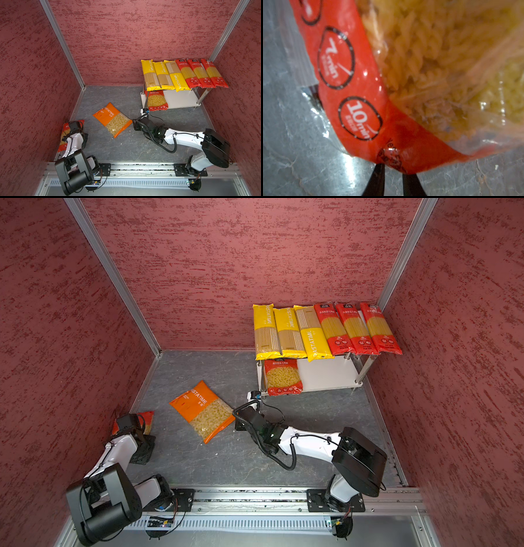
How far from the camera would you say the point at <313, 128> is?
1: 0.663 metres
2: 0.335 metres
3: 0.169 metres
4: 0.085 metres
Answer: 4
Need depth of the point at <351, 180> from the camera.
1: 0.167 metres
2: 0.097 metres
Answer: 2
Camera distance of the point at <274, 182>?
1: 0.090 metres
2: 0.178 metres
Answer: 1
